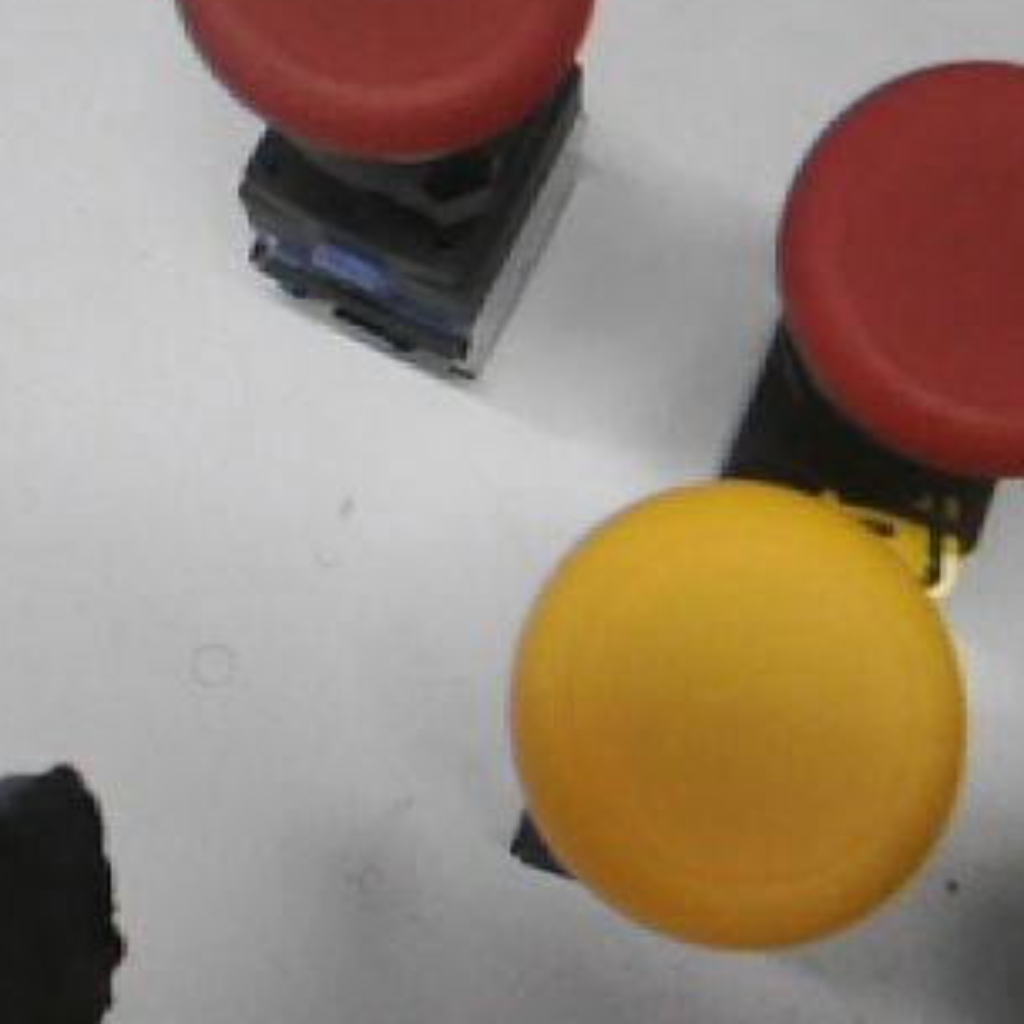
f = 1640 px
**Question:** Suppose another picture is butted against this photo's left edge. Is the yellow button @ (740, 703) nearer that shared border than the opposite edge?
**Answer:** no

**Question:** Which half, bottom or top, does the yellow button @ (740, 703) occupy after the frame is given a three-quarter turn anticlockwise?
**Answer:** bottom

